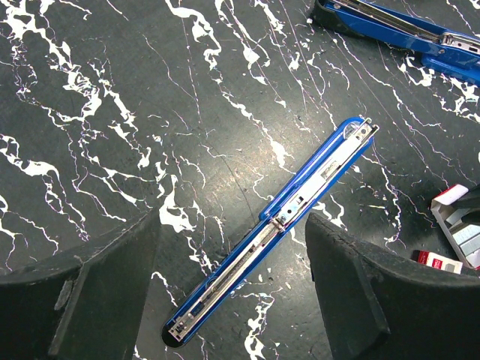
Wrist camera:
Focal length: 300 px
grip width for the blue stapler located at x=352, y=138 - 2.6 cm
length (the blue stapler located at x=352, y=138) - 27.8 cm
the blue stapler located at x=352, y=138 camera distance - 28.5 cm
